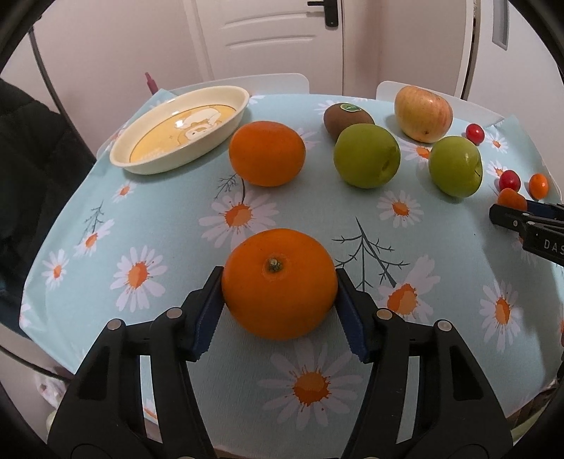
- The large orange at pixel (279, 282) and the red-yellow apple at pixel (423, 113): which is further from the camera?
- The red-yellow apple.
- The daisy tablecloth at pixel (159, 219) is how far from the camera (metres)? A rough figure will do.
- 0.17m.
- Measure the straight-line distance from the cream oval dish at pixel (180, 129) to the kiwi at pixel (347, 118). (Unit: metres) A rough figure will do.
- 0.22m.
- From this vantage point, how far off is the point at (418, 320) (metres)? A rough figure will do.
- 0.10m.
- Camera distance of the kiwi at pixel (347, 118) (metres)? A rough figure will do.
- 0.18m.
